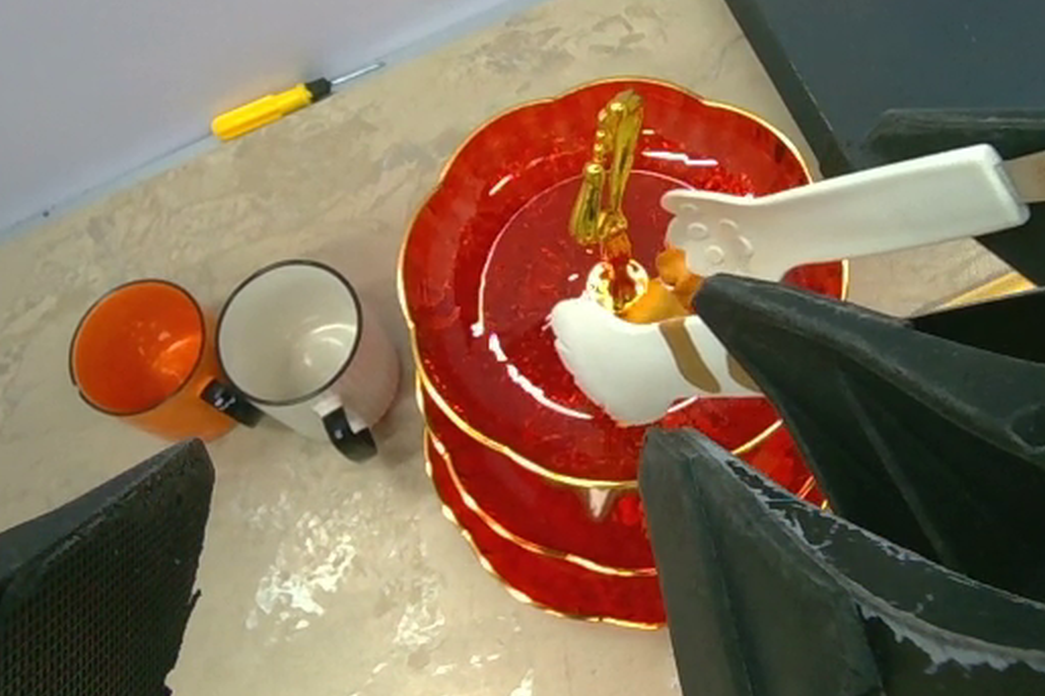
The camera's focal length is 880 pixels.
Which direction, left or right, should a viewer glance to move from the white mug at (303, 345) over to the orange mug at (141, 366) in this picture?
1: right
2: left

2

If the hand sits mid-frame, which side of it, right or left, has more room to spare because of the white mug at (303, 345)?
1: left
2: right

2

